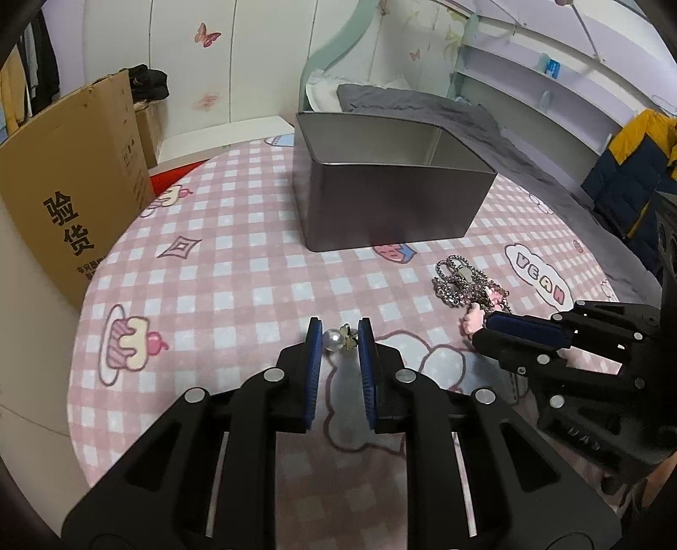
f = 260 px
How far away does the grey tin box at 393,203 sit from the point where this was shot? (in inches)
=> I'd say 6 inches.
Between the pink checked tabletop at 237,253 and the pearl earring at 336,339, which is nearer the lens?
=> It looks like the pearl earring is nearer.
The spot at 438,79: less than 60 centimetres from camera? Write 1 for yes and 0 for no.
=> 0
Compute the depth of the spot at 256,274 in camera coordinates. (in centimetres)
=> Maybe 16 centimetres.
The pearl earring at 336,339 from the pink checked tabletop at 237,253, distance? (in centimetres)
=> Estimated: 9 centimetres.
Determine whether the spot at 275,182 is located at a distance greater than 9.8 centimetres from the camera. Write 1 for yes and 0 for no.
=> 1
